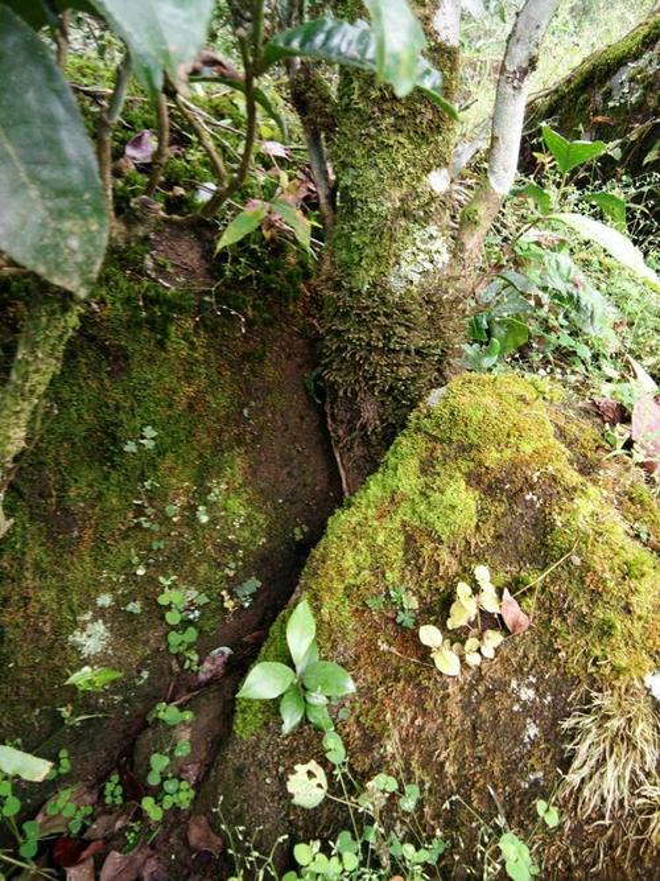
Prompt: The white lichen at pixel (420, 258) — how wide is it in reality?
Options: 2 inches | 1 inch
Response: 2 inches

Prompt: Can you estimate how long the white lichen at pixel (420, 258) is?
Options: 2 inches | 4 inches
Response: 4 inches

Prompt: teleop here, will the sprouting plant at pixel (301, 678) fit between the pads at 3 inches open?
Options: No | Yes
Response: No

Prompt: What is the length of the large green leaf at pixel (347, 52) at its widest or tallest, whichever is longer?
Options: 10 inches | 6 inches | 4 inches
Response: 6 inches

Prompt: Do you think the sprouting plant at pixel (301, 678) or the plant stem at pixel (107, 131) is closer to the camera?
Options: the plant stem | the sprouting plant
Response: the plant stem

